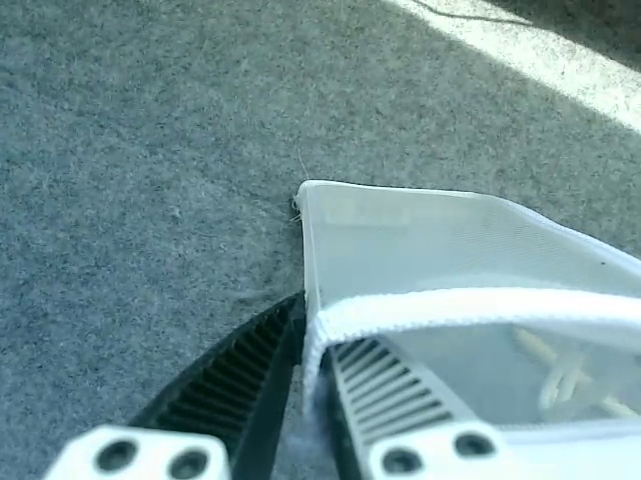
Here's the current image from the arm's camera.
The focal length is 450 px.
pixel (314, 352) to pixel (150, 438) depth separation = 34 mm
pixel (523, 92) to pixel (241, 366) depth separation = 212 mm
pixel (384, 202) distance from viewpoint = 289 mm
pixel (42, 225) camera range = 299 mm
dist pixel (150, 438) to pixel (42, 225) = 275 mm
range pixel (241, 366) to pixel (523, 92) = 296 mm
